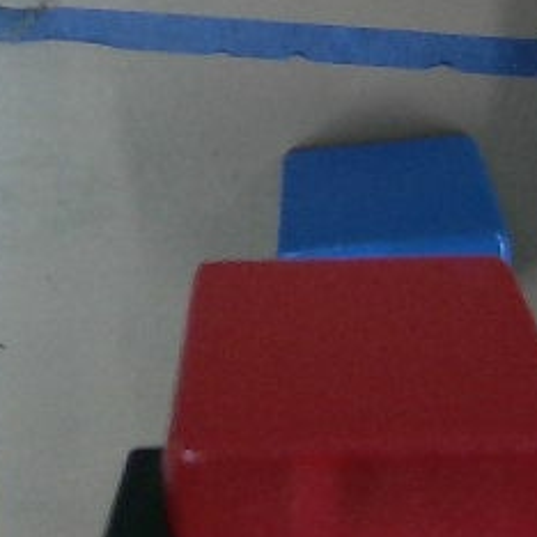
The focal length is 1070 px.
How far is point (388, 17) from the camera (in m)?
0.254
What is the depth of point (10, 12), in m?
0.255
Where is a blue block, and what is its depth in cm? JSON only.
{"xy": [411, 198], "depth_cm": 24.0}
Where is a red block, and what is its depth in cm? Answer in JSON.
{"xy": [377, 453], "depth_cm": 12.4}
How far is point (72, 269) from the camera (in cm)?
28.4
